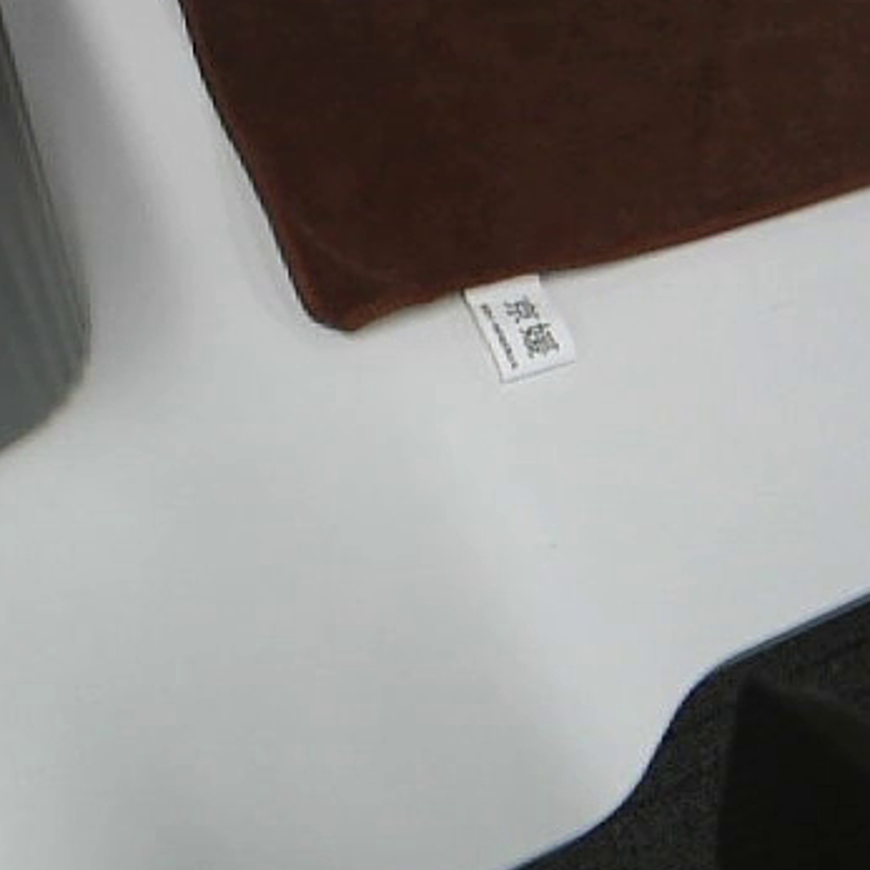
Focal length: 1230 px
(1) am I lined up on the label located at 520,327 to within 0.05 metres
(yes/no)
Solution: no
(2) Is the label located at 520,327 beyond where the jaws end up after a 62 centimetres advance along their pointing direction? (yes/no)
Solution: no
